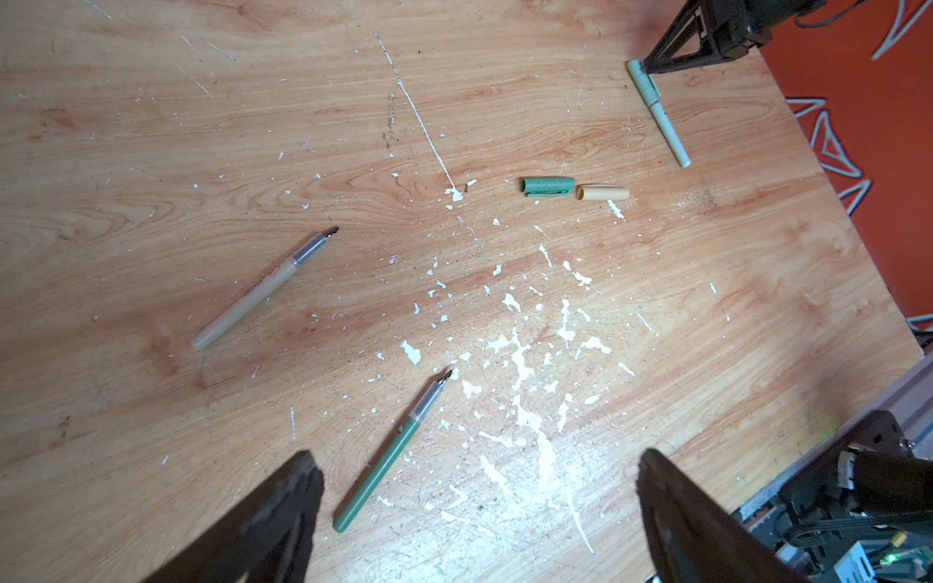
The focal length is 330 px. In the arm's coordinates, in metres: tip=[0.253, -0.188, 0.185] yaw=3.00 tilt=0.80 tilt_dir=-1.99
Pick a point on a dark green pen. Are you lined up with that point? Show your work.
Dark green pen: at (389, 454)
Going straight down, the gripper lands at: (414, 418)
Offset right in the picture ≈ -0.017 m
Offset up in the picture ≈ -0.022 m
Picture right, in the arm's axes = (cos(yaw), sin(yaw)) = (cos(3.00), sin(3.00)) = (-0.990, 0.141)
Picture up, in the arm's axes = (-sin(yaw), cos(yaw)) = (-0.141, -0.990)
Move = offset right × picture right + offset up × picture up = -0.017 × (-0.990, 0.141) + (-0.022) × (-0.141, -0.990) = (0.020, 0.019) m
Goal = tip + move = (0.253, -0.188) + (0.020, 0.019) = (0.273, -0.169) m
Distance to move = √(0.020² + 0.019²) = 0.028 m
Lined up (within 0.02 m)? 0.028 ≥ 0.02, so no
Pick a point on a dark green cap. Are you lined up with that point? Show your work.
Dark green cap: at (548, 185)
Going straight down, the gripper lands at: (414, 418)
Offset right in the picture ≈ 0.121 m
Offset up in the picture ≈ 0.200 m
Picture right, in the arm's axes = (cos(yaw), sin(yaw)) = (cos(3.00), sin(3.00)) = (-0.990, 0.141)
Picture up, in the arm's axes = (-sin(yaw), cos(yaw)) = (-0.141, -0.990)
Move = offset right × picture right + offset up × picture up = 0.121 × (-0.990, 0.141) + 0.200 × (-0.141, -0.990) = (-0.148, -0.181) m
Goal = tip + move = (0.253, -0.188) + (-0.148, -0.181) = (0.105, -0.369) m
Distance to move = √((-0.148)² + (-0.181)²) = 0.234 m
Lined up (within 0.02 m)? 0.234 ≥ 0.02, so no
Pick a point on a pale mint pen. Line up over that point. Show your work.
Pale mint pen: at (669, 131)
Going straight down, the gripper lands at: (414, 418)
Offset right in the picture ≈ 0.291 m
Offset up in the picture ≈ 0.297 m
Picture right, in the arm's axes = (cos(yaw), sin(yaw)) = (cos(3.00), sin(3.00)) = (-0.990, 0.141)
Picture up, in the arm's axes = (-sin(yaw), cos(yaw)) = (-0.141, -0.990)
Move = offset right × picture right + offset up × picture up = 0.291 × (-0.990, 0.141) + 0.297 × (-0.141, -0.990) = (-0.330, -0.253) m
Goal = tip + move = (0.253, -0.188) + (-0.330, -0.253) = (-0.077, -0.441) m
Distance to move = √((-0.330)² + (-0.253)²) = 0.416 m
Already lined up (within 0.02 m)? 0.416 ≥ 0.02, so no
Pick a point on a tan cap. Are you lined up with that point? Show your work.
Tan cap: at (603, 193)
Going straight down, the gripper lands at: (414, 418)
Offset right in the picture ≈ 0.185 m
Offset up in the picture ≈ 0.202 m
Picture right, in the arm's axes = (cos(yaw), sin(yaw)) = (cos(3.00), sin(3.00)) = (-0.990, 0.141)
Picture up, in the arm's axes = (-sin(yaw), cos(yaw)) = (-0.141, -0.990)
Move = offset right × picture right + offset up × picture up = 0.185 × (-0.990, 0.141) + 0.202 × (-0.141, -0.990) = (-0.212, -0.174) m
Goal = tip + move = (0.253, -0.188) + (-0.212, -0.174) = (0.041, -0.362) m
Distance to move = √((-0.212)² + (-0.174)²) = 0.274 m
Lined up (within 0.02 m)? 0.274 ≥ 0.02, so no
